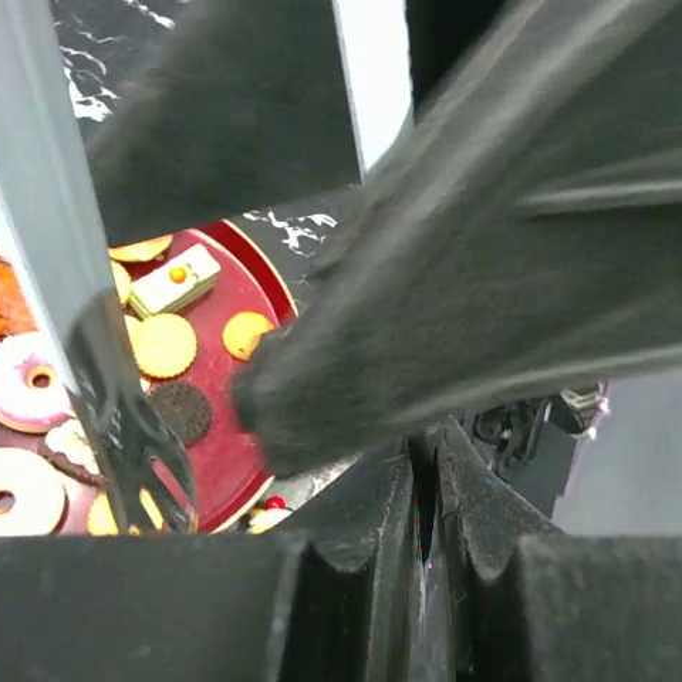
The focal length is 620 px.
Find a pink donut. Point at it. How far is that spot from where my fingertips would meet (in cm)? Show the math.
Where the fingertips would meet: pixel (425, 420), depth: about 14.9 cm
Pink donut: pixel (26, 398), depth: about 40.1 cm
Ahead = object depth - fingertip depth = 40.1 - 14.9 = 25.2 cm
Right of the fingertips: about -26.7 cm
Down from the fingertips: about 1.6 cm
Total distance = sqrt(ahead^2 + right^2 + down^2) = sqrt(25.2^2 + (-26.7)^2 + 1.6^2) = 36.7 cm
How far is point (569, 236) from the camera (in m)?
0.072
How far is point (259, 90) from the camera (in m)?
0.113
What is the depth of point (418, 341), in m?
0.063
